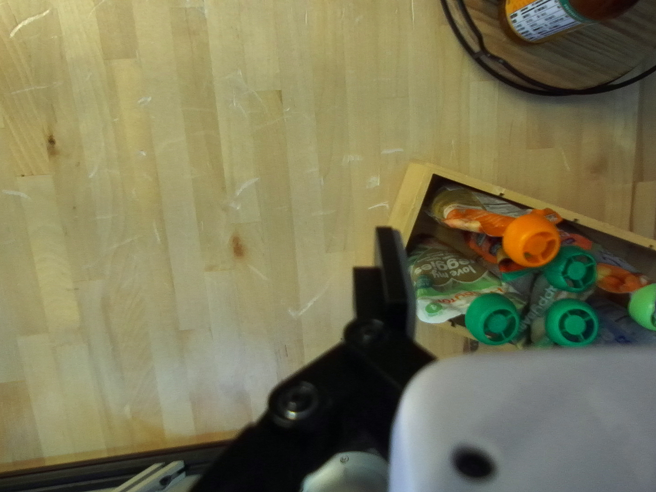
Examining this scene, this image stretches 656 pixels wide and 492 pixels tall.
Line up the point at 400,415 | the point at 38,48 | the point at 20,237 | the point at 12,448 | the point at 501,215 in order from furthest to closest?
the point at 12,448, the point at 20,237, the point at 38,48, the point at 501,215, the point at 400,415

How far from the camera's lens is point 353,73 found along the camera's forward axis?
41.4 cm

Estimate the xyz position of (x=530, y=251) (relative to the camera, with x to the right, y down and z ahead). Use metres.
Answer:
(0.122, 0.003, 0.285)

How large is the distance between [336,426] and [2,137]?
0.413 metres

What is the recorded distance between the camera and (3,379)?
0.445 m

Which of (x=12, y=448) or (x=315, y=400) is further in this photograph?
(x=12, y=448)

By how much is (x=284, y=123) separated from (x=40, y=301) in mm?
267

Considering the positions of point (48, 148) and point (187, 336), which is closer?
point (48, 148)

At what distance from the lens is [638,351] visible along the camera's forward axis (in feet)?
0.299

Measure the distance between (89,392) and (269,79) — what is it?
33.2 centimetres

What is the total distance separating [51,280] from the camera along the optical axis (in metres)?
0.428

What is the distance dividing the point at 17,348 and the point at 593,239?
532mm

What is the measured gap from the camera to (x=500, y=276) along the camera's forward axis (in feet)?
1.161

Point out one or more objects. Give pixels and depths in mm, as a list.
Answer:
- pouches (459, 278): 365 mm

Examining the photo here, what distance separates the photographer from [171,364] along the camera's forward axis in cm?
45.9

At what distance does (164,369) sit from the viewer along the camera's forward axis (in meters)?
0.459

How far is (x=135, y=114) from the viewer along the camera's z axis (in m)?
0.403

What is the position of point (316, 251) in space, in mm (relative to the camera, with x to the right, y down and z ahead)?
(-10, 5, 448)
